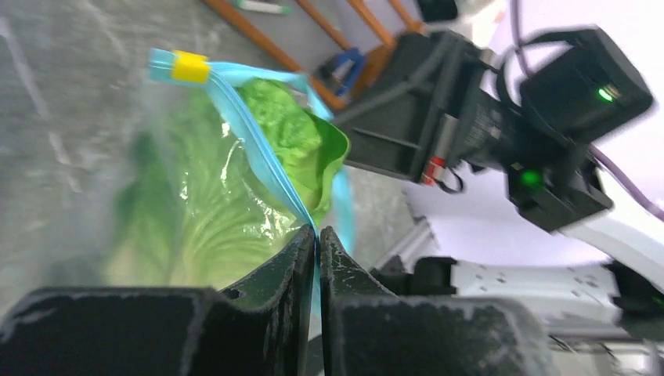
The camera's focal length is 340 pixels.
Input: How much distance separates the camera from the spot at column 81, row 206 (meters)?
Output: That's 0.31 m.
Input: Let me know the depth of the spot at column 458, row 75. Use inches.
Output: It's roughly 9 in from the lens.
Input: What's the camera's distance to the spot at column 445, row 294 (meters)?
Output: It's roughly 0.49 m from the lens.
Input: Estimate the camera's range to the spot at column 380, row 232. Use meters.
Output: Roughly 0.67 m from the viewpoint.
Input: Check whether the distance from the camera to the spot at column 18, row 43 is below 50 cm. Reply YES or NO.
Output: YES
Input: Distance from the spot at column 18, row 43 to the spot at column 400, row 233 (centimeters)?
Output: The distance is about 65 cm.
